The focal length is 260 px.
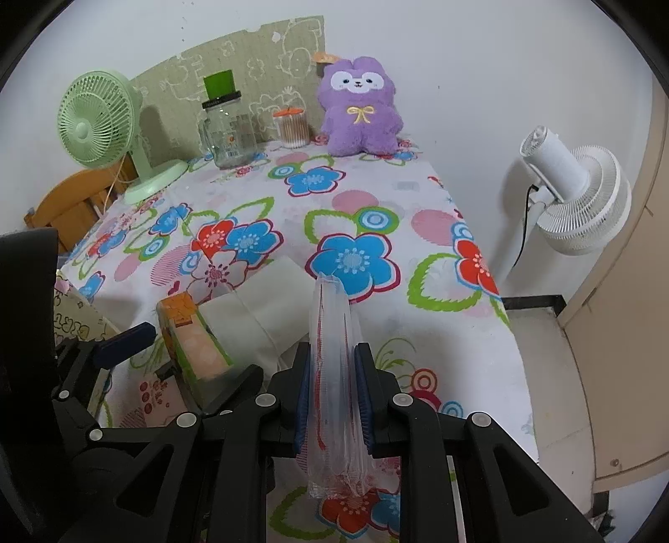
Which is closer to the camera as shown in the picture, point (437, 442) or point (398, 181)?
point (437, 442)

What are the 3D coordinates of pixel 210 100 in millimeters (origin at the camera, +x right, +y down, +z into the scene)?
(-204, -312, 314)

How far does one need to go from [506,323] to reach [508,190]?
23.08 inches

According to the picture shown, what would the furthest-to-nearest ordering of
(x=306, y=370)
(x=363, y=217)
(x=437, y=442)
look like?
(x=363, y=217)
(x=306, y=370)
(x=437, y=442)

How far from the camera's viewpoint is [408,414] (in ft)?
0.227

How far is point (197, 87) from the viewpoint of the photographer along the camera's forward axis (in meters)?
0.386

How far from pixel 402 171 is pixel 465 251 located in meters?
0.178

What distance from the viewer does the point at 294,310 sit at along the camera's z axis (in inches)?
6.57

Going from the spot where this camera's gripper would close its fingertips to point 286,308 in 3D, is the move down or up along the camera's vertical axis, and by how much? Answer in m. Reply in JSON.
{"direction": "up", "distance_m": 0.022}

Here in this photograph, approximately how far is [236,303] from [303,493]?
0.131 metres

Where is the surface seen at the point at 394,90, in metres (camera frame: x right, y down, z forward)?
(0.111, -0.354, 0.355)

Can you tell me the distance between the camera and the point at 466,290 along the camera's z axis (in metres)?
0.192

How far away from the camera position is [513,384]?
136 mm

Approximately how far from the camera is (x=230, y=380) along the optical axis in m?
0.119

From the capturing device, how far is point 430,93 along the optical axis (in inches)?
15.77

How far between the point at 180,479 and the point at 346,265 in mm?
199

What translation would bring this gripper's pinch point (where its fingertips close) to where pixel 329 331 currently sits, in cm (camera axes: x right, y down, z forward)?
(-0.2, -1.7, -1.7)

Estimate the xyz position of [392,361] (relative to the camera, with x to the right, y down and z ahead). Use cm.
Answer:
(3.9, 4.9, 16.1)

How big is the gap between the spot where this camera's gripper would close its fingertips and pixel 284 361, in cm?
4.2

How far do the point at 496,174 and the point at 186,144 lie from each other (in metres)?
0.790

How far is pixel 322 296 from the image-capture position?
0.125m

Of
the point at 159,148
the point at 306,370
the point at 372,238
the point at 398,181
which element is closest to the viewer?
the point at 306,370

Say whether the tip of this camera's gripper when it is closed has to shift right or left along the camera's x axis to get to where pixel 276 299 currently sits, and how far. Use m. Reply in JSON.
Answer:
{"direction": "left", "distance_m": 0.039}

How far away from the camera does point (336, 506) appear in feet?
0.341

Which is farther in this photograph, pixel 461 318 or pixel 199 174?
pixel 199 174

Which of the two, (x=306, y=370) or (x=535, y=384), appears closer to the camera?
(x=306, y=370)

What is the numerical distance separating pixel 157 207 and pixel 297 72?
38.2 centimetres
